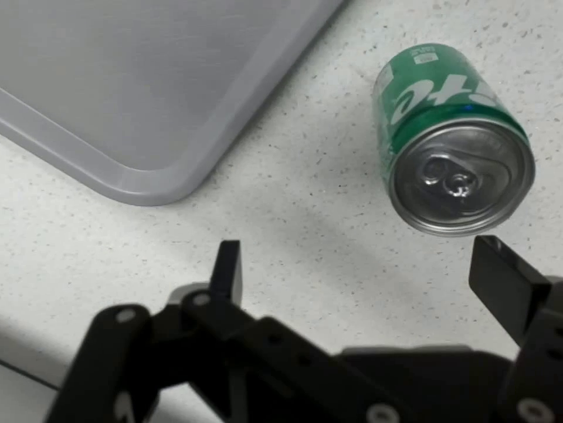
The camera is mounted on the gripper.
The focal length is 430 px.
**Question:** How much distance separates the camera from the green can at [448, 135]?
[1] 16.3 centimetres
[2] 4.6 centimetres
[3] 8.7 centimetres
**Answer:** 1

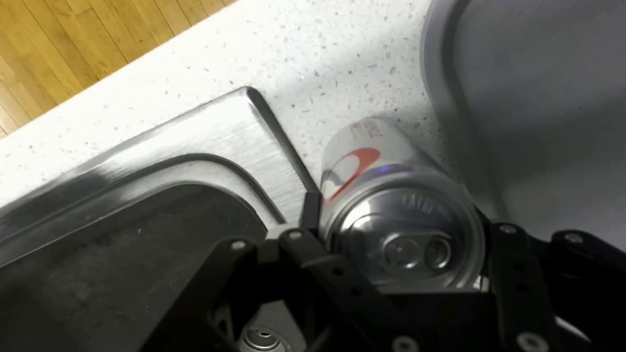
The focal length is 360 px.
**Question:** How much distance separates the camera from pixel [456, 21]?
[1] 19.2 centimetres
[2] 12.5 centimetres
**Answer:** 1

